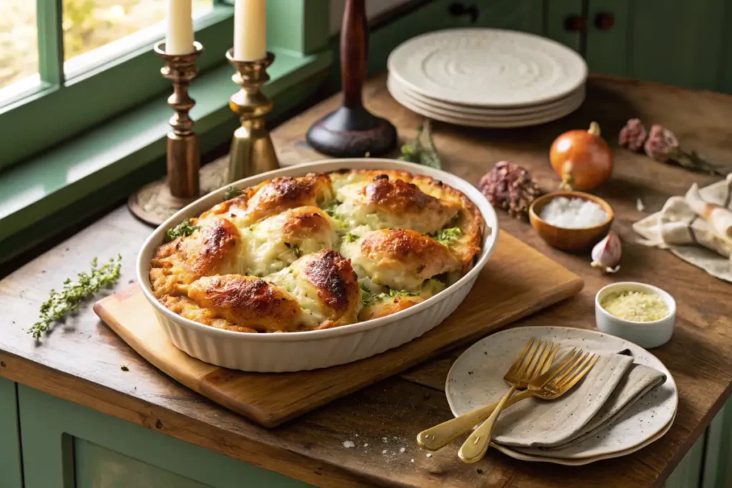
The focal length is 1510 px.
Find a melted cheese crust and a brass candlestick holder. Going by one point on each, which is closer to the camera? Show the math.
Melted cheese crust: at (305, 261), depth ~ 142.3 cm
Brass candlestick holder: at (177, 145), depth ~ 167.5 cm
Depths: 142.3 < 167.5
Closer to the camera: melted cheese crust
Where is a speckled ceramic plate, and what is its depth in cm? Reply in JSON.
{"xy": [612, 439], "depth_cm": 131.7}
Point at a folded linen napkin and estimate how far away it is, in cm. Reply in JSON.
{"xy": [611, 406], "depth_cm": 134.1}
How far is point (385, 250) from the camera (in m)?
1.44
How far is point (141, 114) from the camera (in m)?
1.84
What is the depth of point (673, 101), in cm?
206.8
